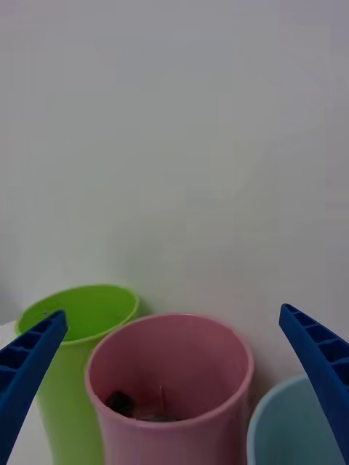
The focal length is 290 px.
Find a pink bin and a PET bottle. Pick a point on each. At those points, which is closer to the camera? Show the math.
Pink bin: at (171, 392), depth ≈ 37.9 cm
PET bottle: at (120, 402), depth ≈ 34.2 cm
Depths: 34.2 < 37.9
Closer: PET bottle
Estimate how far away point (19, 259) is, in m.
0.74
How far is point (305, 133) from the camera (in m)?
0.25
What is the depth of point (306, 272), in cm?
28.0
